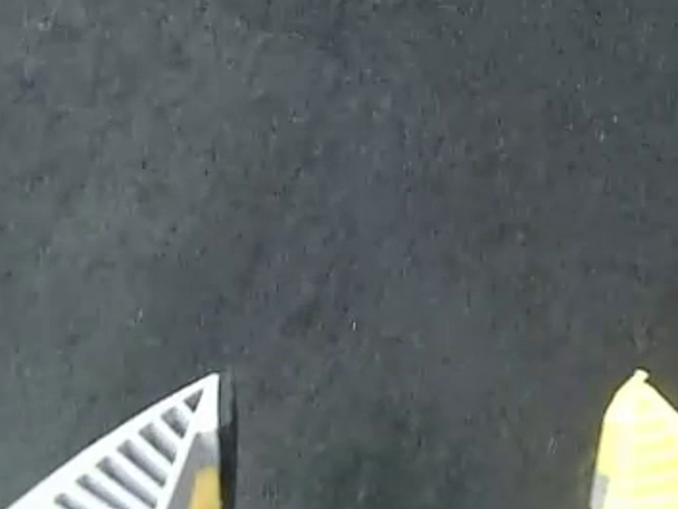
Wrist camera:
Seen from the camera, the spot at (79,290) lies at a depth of one hundred seventy-nine millimetres.
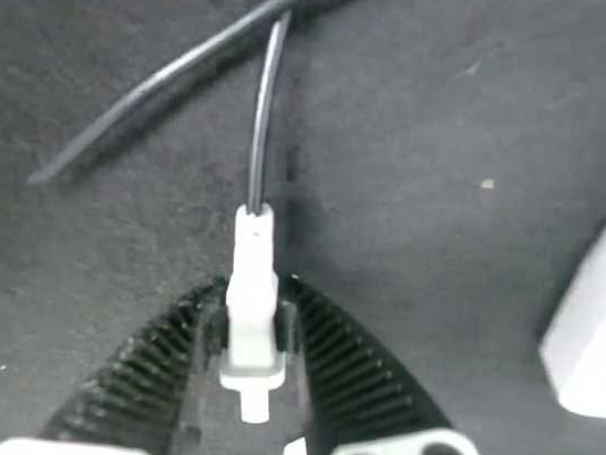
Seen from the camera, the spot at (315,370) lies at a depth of ninety-eight millimetres.
